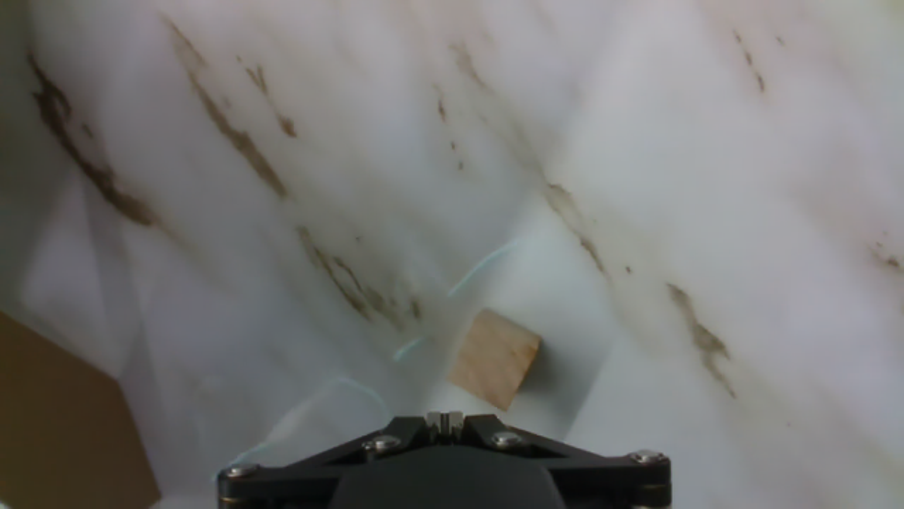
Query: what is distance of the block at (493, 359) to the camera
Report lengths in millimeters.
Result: About 271 millimeters.
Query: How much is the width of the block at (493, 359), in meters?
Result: About 0.030 meters.
